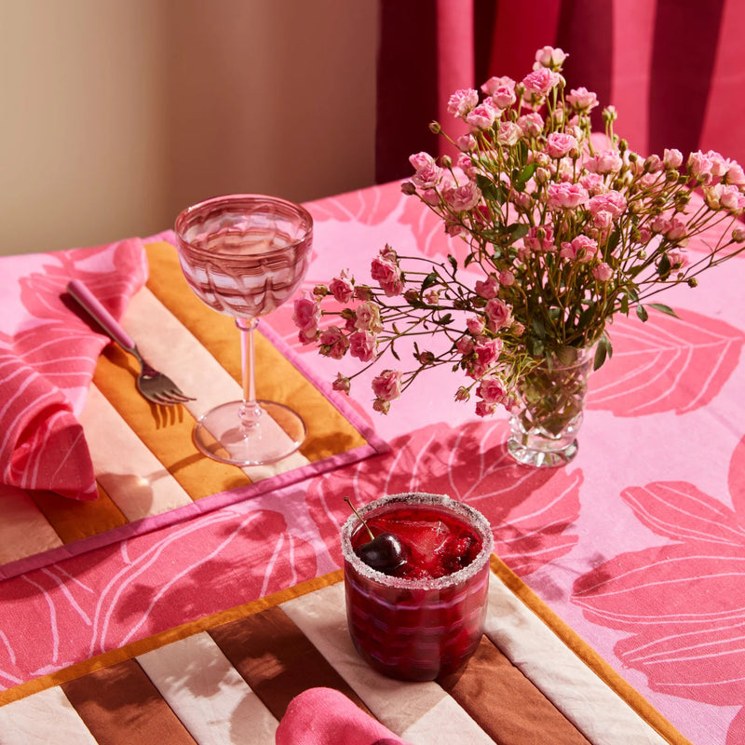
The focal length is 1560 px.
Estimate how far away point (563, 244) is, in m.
0.882
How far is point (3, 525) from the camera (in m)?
0.947
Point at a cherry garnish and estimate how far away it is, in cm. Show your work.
Pixel: (380, 548)
Edge pixels: (344, 498), (397, 568)
Apparent size = sqrt((397 - 344)^2 + (568 - 498)^2) = 88 px
Actual size ≈ 4.6 cm
Depth = focal length * actual size / apparent size = 1560 * 4.6 / 88 = 81.5 cm
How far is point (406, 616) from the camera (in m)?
0.817
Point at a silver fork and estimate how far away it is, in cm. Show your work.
Pixel: (119, 335)
Edge pixels: (70, 280), (174, 404)
Apparent size = sqrt((174 - 70)^2 + (404 - 280)^2) = 162 px
Actual size ≈ 11.3 cm
Depth = focal length * actual size / apparent size = 1560 * 11.3 / 162 = 108.8 cm
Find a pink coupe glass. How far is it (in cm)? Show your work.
Pixel: (246, 290)
Edge pixels: (242, 195), (250, 465)
Apparent size = sqrt((250 - 242)^2 + (465 - 195)^2) = 270 px
Actual size ≈ 17.6 cm
Depth = focal length * actual size / apparent size = 1560 * 17.6 / 270 = 101.7 cm
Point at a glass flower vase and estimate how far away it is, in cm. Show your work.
Pixel: (550, 409)
Edge pixels: (529, 465), (574, 347)
Apparent size = sqrt((574 - 529)^2 + (465 - 347)^2) = 126 px
Actual size ≈ 8.0 cm
Depth = focal length * actual size / apparent size = 1560 * 8.0 / 126 = 99.0 cm
